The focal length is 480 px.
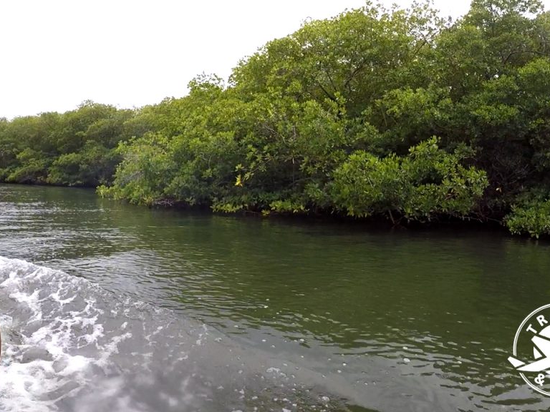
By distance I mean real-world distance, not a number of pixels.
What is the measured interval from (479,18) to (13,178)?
149 ft

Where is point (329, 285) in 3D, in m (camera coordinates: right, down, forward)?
(0.86, 1.27, 7.65)

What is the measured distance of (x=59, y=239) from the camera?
11804mm

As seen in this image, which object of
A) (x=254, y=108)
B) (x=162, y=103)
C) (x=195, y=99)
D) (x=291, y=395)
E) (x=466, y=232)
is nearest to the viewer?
(x=291, y=395)

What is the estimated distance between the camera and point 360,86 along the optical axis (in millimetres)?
17910

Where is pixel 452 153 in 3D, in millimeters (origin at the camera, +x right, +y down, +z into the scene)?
(5544, -1647, 15083)

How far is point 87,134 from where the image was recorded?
45.4 m

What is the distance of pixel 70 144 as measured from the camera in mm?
47973

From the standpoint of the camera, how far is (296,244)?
37.9 ft

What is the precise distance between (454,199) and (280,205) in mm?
5973

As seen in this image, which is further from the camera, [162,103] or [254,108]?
[162,103]

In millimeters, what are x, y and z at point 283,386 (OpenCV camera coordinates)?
(74, 1630, 4329)

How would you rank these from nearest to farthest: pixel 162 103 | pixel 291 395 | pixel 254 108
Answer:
1. pixel 291 395
2. pixel 254 108
3. pixel 162 103

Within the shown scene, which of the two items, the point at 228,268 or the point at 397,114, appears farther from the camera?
the point at 397,114

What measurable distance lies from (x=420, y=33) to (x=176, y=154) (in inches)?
428

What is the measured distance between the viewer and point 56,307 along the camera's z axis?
634cm

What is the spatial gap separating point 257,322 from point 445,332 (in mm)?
2228

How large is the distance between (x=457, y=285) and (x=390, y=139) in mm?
8761

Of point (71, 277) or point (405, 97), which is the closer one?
point (71, 277)

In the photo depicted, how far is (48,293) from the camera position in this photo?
22.7ft

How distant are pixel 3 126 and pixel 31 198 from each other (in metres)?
37.3

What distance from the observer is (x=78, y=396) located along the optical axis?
4100mm

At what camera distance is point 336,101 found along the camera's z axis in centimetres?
1803
